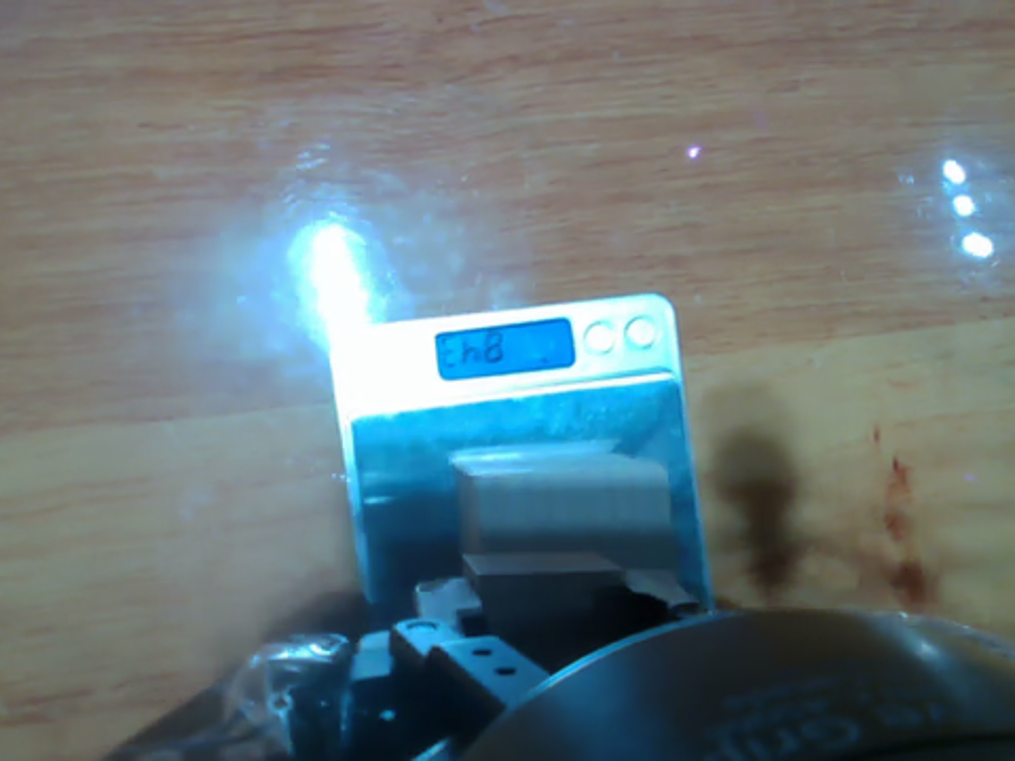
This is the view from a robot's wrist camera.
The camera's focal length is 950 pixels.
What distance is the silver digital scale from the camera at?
29.2 cm
